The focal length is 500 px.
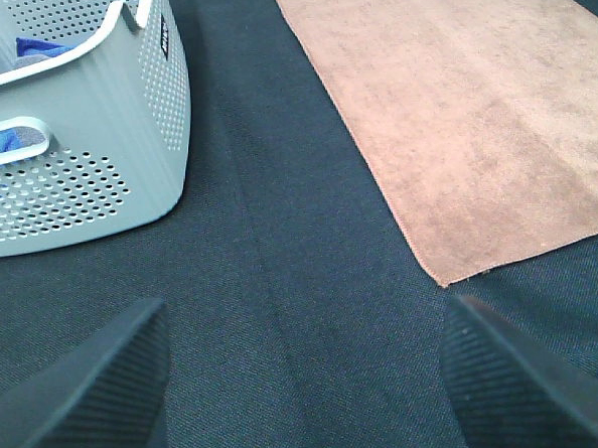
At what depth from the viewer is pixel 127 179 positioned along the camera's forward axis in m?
0.405

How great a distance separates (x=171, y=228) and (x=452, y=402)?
37.1 cm

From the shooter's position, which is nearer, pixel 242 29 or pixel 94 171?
pixel 94 171

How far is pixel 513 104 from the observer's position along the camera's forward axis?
49.3 cm

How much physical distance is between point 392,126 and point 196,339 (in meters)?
0.278

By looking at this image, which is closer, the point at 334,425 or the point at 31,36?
the point at 334,425

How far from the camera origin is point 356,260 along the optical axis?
0.406 m

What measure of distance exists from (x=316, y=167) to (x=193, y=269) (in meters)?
0.150

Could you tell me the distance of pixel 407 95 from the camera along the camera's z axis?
0.523 meters

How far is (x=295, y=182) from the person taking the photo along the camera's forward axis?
1.532ft

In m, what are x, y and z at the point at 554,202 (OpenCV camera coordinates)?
(0.213, -0.018, 0.416)

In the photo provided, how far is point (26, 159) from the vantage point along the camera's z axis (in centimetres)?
36.2

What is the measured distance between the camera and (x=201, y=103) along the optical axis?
559 millimetres

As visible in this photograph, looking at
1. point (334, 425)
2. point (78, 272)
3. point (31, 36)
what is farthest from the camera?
point (31, 36)

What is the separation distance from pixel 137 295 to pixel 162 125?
14.4 centimetres

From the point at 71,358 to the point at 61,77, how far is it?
282 mm

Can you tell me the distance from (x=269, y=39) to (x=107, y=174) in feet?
1.052

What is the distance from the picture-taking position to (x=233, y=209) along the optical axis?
0.456m

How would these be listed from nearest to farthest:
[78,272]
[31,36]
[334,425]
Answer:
[334,425] → [78,272] → [31,36]

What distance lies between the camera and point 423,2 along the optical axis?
0.628 metres

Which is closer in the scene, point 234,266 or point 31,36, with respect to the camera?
point 234,266

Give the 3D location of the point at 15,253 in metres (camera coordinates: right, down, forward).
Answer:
(-0.251, 0.025, 0.448)

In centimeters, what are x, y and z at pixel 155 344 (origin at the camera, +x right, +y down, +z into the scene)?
(-3.1, 2.6, 11.0)
